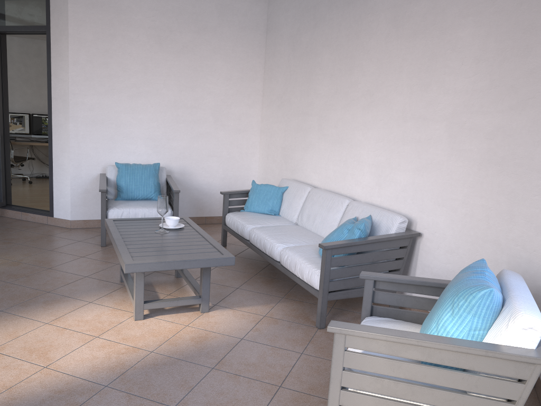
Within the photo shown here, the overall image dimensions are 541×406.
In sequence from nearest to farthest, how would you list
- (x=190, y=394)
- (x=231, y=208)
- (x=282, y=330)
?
(x=190, y=394)
(x=282, y=330)
(x=231, y=208)

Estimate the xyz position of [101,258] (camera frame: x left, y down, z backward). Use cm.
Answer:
(159, 52, -441)

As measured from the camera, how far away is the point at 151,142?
18.3ft

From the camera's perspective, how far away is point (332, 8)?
450 cm

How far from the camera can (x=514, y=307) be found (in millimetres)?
1766

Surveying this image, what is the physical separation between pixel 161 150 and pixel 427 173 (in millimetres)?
3357

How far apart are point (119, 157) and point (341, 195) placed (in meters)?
2.69

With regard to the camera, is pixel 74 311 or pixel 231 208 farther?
pixel 231 208

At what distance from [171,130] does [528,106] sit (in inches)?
158

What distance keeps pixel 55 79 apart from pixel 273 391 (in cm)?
430

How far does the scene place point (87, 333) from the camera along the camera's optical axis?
115 inches

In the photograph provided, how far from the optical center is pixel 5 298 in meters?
3.37

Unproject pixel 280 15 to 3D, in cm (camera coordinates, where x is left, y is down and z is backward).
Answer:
(-12, -222, -553)

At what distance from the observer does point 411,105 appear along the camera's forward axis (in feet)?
11.5

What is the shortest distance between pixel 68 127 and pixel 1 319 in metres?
2.72

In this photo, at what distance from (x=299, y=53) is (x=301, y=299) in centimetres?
277

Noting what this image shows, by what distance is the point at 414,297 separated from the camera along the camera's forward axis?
249 cm

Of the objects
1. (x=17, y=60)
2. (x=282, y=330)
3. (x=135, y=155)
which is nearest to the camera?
(x=282, y=330)

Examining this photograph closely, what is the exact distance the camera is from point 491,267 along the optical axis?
9.47 ft

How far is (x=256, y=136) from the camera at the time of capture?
20.0ft

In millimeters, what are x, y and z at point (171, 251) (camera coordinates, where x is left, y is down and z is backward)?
(666, 327, -3168)

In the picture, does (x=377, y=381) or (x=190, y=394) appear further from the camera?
(x=190, y=394)

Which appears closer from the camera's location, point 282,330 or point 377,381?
point 377,381
